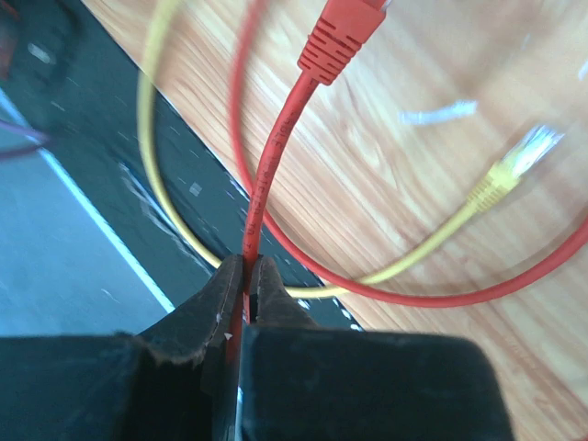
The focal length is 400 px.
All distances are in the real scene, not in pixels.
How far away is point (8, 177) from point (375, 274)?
1.124ft

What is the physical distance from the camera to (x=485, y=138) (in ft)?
0.614

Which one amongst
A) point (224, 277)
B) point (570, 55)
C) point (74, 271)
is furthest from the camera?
point (74, 271)

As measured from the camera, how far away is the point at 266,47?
8.44 inches

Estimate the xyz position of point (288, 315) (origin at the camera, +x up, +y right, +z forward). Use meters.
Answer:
(-0.021, -0.001, 0.089)

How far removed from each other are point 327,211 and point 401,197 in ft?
0.137

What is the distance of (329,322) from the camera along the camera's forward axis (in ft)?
0.832

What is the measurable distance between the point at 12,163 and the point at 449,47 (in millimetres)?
363

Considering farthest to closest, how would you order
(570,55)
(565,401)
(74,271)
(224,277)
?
(74,271) → (565,401) → (570,55) → (224,277)

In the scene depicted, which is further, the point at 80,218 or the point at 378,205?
the point at 80,218

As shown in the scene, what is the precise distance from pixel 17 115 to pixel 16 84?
0.026 metres

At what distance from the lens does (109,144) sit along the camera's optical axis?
281mm

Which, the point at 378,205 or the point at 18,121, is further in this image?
the point at 18,121

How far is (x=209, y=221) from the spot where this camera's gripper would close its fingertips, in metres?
0.126

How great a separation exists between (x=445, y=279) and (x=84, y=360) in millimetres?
208

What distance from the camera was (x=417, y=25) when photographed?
18.4 centimetres

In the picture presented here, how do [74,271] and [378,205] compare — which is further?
[74,271]

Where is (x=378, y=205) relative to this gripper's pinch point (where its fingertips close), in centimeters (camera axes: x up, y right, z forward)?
(2.5, 6.4, 6.9)

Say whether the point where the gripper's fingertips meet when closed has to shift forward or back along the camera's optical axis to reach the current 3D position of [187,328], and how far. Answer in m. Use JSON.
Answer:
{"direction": "back", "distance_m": 0.069}

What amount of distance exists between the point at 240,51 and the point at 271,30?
2.2cm

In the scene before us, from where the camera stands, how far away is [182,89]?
0.244 m

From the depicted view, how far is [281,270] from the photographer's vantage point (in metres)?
0.255

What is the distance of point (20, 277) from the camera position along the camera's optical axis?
0.390 m

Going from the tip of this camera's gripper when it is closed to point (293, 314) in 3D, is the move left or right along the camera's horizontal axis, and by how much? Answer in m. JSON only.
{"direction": "right", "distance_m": 0.019}

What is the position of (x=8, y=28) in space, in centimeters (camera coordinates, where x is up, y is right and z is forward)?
(14.6, -21.7, 27.9)

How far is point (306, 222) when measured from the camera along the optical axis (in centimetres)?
23.8

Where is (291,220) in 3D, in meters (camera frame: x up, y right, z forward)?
(0.000, -0.002, 0.241)
